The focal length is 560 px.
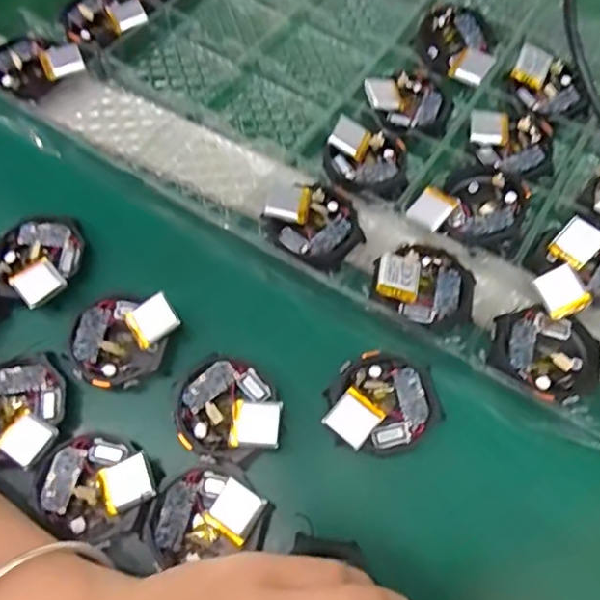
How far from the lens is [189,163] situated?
0.336 meters

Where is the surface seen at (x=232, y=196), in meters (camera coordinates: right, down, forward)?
(-0.038, -0.061, 0.325)

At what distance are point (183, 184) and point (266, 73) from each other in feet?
0.344

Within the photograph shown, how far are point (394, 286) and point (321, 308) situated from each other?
4.1 centimetres

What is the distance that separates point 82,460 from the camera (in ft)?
0.865

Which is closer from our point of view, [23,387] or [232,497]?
[232,497]

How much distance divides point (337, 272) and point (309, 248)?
0.020 meters

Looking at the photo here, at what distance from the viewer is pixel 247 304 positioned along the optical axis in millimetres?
302

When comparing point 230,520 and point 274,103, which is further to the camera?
point 274,103

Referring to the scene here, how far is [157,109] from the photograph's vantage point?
35.5 cm

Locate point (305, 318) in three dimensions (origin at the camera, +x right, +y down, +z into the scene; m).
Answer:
(0.003, 0.010, 0.296)

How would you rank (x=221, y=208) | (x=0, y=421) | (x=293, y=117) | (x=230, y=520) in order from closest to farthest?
(x=230, y=520) < (x=0, y=421) < (x=221, y=208) < (x=293, y=117)

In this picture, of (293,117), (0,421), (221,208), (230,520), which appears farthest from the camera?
(293,117)

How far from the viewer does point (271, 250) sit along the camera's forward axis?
30.2 cm

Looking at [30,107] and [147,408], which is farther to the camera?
[30,107]

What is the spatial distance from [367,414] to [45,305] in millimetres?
177

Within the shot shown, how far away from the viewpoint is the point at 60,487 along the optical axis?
0.258 m

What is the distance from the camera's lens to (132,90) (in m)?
0.361

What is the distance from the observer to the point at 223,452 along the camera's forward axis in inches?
10.33

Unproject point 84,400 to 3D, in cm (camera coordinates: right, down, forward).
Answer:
(-10.4, 4.8, 27.5)

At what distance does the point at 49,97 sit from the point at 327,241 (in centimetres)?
19.6

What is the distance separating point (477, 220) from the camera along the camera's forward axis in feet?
1.002

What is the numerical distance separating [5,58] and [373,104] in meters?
0.230
